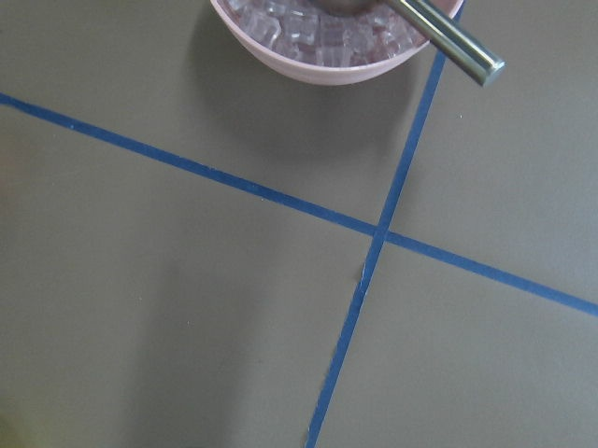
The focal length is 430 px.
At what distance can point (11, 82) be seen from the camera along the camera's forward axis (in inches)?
15.14

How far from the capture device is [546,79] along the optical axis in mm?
399

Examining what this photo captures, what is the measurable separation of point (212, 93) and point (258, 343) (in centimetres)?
22.6

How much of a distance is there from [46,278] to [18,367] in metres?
0.078

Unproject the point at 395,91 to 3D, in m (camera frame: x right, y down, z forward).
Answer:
(0.087, -0.119, 0.394)

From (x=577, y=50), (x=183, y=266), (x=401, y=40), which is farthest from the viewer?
(x=577, y=50)

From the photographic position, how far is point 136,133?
1.261 ft

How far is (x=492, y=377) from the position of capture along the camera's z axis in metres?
0.378

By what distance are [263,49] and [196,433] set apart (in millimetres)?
313

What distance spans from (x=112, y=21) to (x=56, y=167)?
0.464ft

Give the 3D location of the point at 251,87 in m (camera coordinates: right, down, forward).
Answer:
(-0.044, -0.122, 0.390)

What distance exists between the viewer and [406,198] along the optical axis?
1.270 ft

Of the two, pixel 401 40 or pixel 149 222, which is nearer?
pixel 401 40

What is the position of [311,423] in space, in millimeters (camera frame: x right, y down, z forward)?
(10, 172, 371)

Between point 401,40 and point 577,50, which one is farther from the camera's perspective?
point 577,50

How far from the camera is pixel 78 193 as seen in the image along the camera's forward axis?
0.379 m

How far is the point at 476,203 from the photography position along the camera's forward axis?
389 mm

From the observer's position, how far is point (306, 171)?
386 millimetres

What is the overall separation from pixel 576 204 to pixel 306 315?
10.38 inches

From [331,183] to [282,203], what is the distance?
47 millimetres

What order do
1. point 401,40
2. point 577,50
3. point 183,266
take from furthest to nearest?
point 577,50 → point 183,266 → point 401,40

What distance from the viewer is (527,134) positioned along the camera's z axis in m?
0.395
